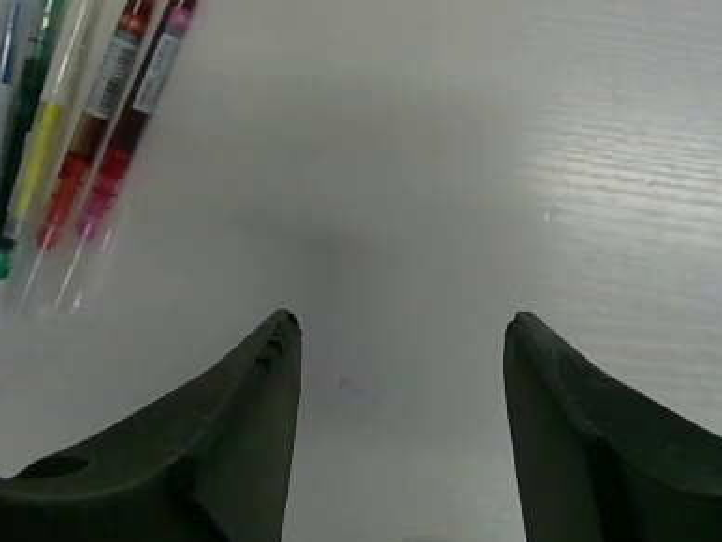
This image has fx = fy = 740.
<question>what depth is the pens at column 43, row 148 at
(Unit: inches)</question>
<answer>10.9</answer>
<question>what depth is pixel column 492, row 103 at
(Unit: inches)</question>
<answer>10.0</answer>
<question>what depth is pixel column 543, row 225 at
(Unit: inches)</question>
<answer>10.1</answer>
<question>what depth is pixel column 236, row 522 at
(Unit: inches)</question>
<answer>3.7</answer>
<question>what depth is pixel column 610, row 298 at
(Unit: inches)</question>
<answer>10.1</answer>
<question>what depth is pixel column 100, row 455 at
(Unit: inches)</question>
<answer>3.2</answer>
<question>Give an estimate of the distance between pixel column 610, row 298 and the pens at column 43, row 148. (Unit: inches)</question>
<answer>8.4</answer>
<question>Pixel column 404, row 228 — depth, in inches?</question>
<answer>10.4</answer>
